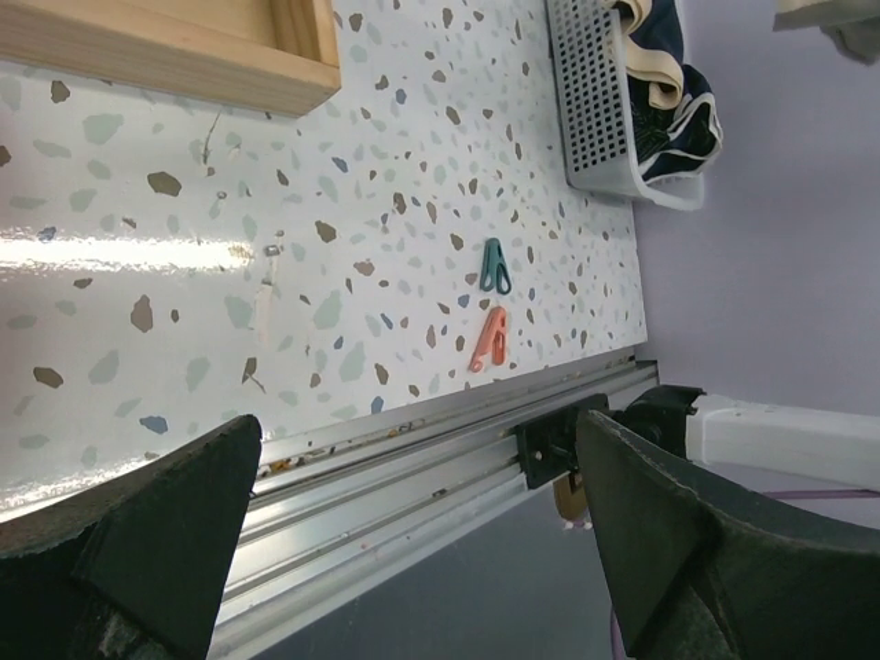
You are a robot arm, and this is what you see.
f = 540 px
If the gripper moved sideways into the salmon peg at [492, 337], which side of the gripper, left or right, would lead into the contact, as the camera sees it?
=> right
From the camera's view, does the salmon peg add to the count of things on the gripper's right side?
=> yes
